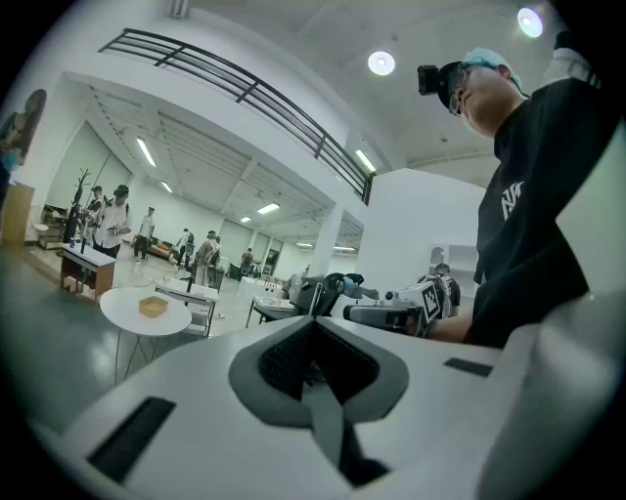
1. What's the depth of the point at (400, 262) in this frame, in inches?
89.2 inches.
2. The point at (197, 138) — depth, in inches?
71.5 inches.
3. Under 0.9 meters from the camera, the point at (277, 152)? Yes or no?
No.
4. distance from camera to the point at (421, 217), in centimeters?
219.9 centimeters.
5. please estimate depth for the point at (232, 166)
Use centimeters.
261.0 centimeters.
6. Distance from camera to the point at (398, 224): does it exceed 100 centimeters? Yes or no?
Yes.
